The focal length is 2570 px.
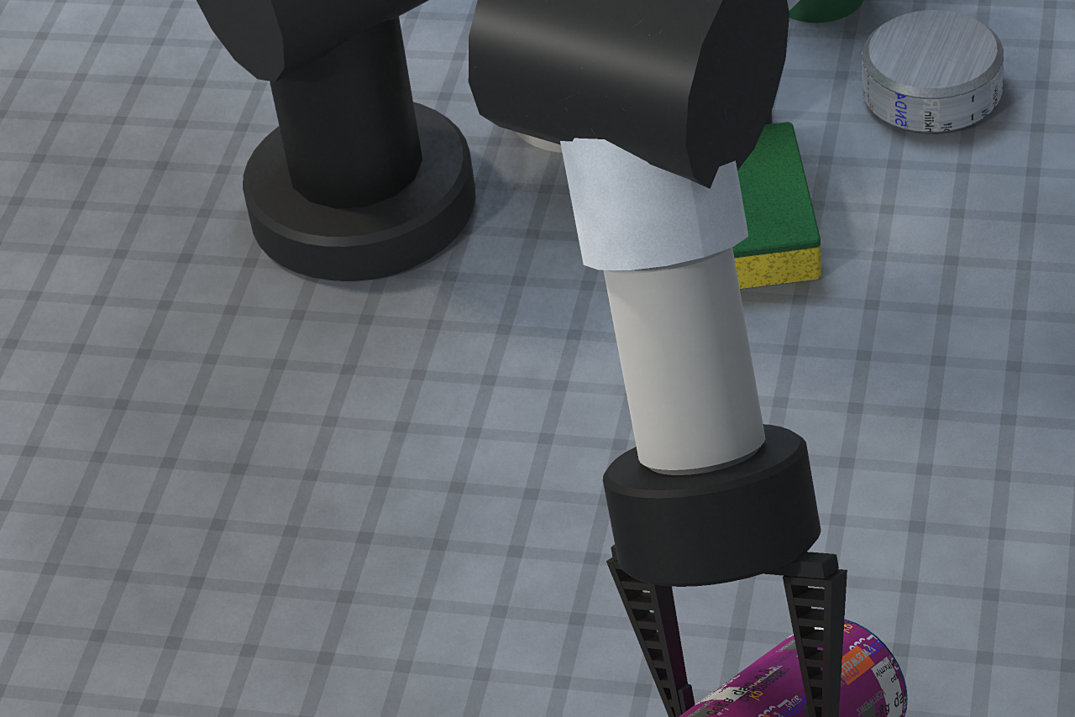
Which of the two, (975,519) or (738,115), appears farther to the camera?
(975,519)

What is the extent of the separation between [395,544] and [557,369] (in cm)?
15.0

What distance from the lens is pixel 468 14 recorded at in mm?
1681

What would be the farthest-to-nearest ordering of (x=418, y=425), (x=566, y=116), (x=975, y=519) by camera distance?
(x=418, y=425), (x=975, y=519), (x=566, y=116)

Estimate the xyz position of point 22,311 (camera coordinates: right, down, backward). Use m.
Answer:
(-0.304, -0.028, -1.515)

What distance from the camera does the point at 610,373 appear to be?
4.693 ft

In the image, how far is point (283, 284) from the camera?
150.9 centimetres

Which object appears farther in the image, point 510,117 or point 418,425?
point 418,425

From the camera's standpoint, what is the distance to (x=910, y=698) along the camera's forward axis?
4.102 ft

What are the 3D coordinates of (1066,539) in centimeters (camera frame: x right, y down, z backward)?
(27.1, 9.3, -131.3)

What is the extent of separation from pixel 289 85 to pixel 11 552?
30.2 cm

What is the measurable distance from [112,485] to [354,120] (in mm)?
247

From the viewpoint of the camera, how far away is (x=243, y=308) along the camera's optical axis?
4.913 ft

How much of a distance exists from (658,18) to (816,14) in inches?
32.62

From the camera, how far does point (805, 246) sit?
1.448 m

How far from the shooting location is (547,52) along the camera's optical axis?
2.758 feet

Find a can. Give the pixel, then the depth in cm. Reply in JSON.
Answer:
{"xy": [932, 71], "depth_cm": 153.7}

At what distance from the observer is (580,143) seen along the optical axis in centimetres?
85.7
